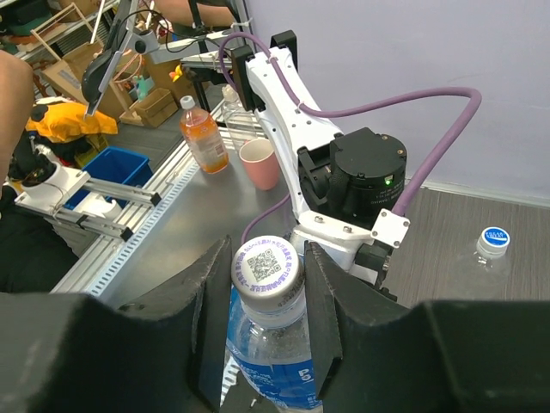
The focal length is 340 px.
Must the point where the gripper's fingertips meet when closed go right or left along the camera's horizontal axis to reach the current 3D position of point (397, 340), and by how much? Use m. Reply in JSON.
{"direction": "right", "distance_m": 0.019}

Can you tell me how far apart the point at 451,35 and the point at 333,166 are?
17.80 inches

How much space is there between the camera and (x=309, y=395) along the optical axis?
174mm

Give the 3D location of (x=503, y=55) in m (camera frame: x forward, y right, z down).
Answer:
(0.549, 0.374, -0.248)

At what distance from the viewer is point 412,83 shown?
648 mm

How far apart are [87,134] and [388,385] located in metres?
2.657

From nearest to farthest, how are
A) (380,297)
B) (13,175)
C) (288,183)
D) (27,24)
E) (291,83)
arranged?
(380,297) < (291,83) < (288,183) < (13,175) < (27,24)

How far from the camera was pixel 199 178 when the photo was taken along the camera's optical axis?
0.904 m

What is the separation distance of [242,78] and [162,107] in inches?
97.74

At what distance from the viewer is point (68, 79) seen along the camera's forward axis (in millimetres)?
2529

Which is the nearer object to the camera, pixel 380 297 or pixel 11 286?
pixel 380 297

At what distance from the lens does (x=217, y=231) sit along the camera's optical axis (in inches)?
30.29

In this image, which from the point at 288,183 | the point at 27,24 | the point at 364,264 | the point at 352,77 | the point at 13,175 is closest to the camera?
the point at 364,264

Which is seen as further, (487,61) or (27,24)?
(27,24)

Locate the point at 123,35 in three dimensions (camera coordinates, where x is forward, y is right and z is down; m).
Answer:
(0.593, -0.272, -0.303)

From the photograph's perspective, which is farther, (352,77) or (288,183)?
(352,77)

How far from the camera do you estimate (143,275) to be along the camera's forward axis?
0.730 m

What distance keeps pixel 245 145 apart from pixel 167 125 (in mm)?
2145

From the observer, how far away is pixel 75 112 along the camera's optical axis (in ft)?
7.145

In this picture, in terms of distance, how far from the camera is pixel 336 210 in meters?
0.303

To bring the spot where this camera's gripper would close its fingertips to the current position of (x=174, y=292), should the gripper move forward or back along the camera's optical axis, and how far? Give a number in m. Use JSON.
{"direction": "back", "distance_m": 0.064}

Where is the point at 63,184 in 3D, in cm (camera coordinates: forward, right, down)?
(91.4, -58.4, -5.9)

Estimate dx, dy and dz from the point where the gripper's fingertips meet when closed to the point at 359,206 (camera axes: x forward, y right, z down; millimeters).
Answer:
(129, 72, -17)

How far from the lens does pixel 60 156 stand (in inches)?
87.50

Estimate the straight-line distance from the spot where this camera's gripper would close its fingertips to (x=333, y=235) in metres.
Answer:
0.070

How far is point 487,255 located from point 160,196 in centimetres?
74.2

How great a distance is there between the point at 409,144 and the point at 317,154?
463 mm
